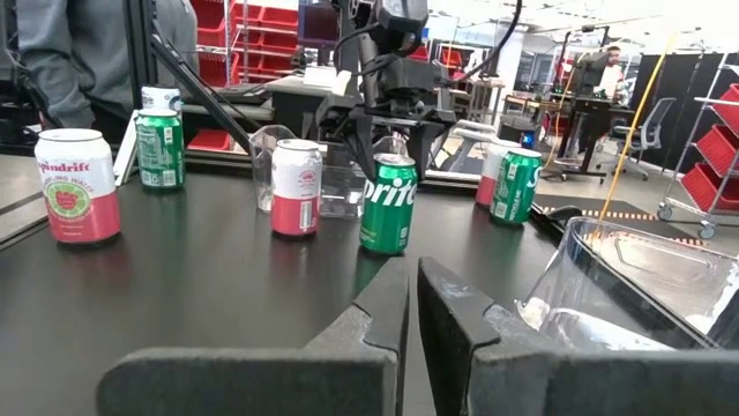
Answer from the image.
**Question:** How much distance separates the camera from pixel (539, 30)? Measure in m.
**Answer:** 4.482 m

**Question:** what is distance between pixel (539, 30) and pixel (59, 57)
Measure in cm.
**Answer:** 482.9 cm

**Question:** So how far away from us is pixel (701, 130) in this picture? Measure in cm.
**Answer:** 395.7 cm

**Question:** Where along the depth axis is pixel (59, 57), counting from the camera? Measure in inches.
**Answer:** 38.4 in

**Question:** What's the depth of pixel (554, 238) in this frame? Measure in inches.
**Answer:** 24.3 in

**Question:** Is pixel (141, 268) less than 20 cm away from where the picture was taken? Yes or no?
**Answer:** no

